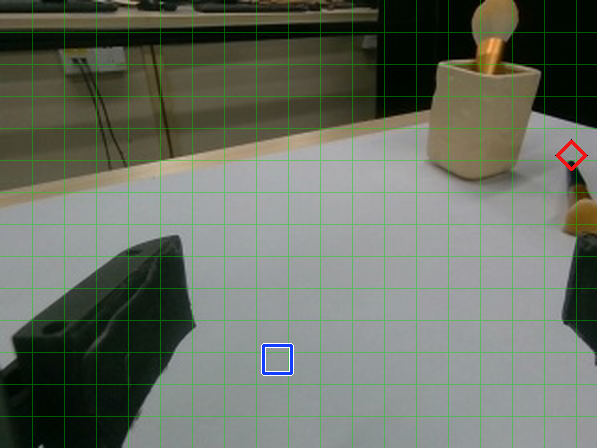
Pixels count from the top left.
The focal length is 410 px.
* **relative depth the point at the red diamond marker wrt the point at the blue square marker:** 25 centimeters
